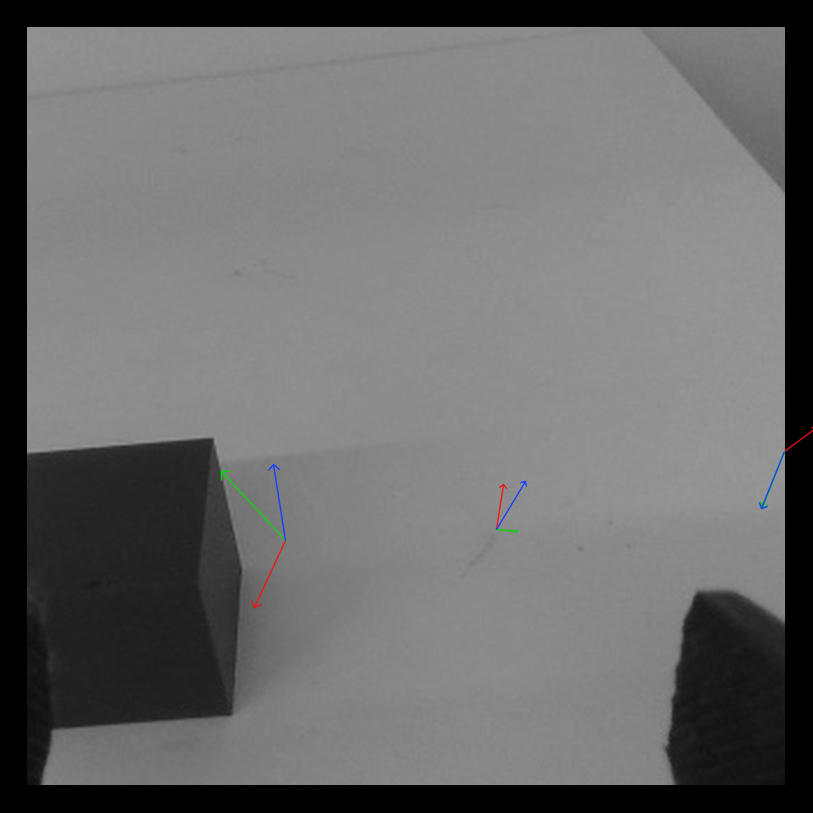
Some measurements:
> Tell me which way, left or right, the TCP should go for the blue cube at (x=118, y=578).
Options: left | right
left
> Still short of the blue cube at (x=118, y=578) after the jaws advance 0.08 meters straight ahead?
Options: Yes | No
Yes
